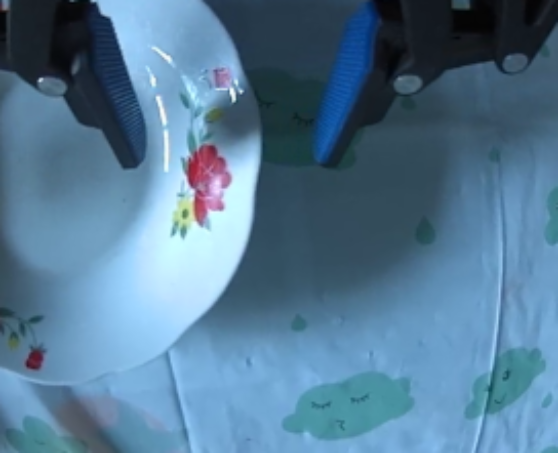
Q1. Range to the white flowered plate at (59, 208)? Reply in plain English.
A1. Roughly 15.3 centimetres.

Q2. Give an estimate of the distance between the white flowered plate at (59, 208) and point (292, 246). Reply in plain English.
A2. I get 10.9 centimetres.

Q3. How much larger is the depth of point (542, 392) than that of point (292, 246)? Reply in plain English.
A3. Roughly 2.9 centimetres farther from the camera.

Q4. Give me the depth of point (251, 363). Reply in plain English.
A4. It's roughly 17.9 centimetres from the lens.

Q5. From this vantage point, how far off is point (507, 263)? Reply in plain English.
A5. Point (507, 263) sits about 18.7 centimetres away.

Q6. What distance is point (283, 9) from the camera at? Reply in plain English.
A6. Looks like 16.1 centimetres.

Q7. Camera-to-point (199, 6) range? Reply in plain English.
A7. Point (199, 6) sits about 11.5 centimetres away.

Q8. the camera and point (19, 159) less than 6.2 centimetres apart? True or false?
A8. False

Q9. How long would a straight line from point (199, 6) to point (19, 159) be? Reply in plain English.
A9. Best guess: 10.8 centimetres.

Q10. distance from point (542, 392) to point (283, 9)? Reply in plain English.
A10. Approximately 28.5 centimetres.

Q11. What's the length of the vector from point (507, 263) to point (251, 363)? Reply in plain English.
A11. Close to 15.0 centimetres.

